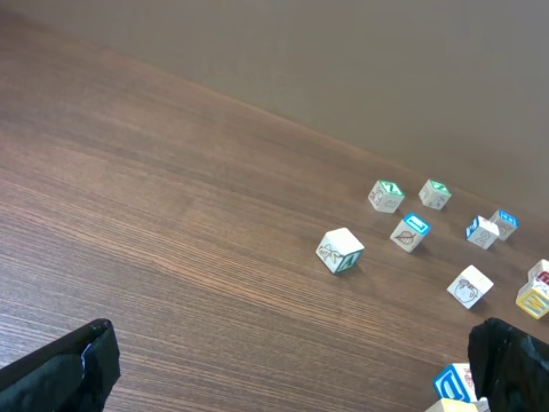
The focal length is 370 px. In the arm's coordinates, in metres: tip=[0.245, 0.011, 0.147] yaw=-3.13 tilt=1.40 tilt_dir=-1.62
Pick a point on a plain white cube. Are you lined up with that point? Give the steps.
Plain white cube: pixel (471, 285)
Spot straight below the gripper: below the image
Gap right in the image ≈ 0.245 m
Gap up in the image ≈ 0.211 m
Image right, in the arm's axes = (cos(yaw), sin(yaw)) = (cos(-3.13), sin(-3.13)) = (-1.000, -0.012)
Image up, in the arm's axes = (-sin(yaw), cos(yaw)) = (0.012, -1.000)
Move = gap right · image right + gap up · image up = 0.245 · (-1.000, -0.012) + 0.211 · (0.012, -1.000) = (-0.242, -0.214) m
Goal = tip + move = (0.245, 0.011) + (-0.242, -0.214) = (0.003, -0.203) m
Distance to move = √((-0.242)² + (-0.214)²) = 0.323 m
Lined up (within 0.02 m)? 0.323 ≥ 0.02, so no
